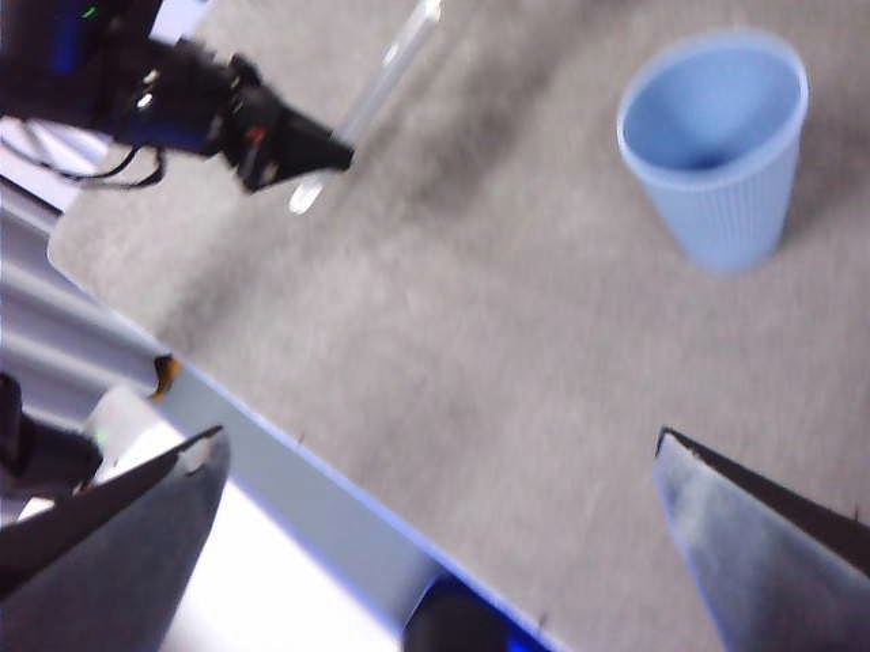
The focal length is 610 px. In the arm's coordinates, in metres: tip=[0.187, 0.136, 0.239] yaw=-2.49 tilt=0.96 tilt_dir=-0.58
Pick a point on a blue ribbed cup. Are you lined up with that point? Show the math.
Blue ribbed cup: pixel (714, 109)
Going straight down, the gripper lands at: (632, 577)
Gap right in the image ≈ 0.087 m
Gap up in the image ≈ 0.222 m
Image right, in the arm's axes = (cos(yaw), sin(yaw)) = (cos(-2.49), sin(-2.49)) = (-0.795, -0.606)
Image up, in the arm's axes = (-sin(yaw), cos(yaw)) = (0.606, -0.795)
Move = gap right × image right + gap up × image up = 0.087 × (-0.795, -0.606) + 0.222 × (0.606, -0.795) = (0.065, -0.229) m
Goal = tip + move = (0.187, 0.136) + (0.065, -0.229) = (0.252, -0.093) m
Length of the move = √(0.065² + (-0.229)²) = 0.238 m
Lined up (within 0.02 m)? 0.238 ≥ 0.02, so no
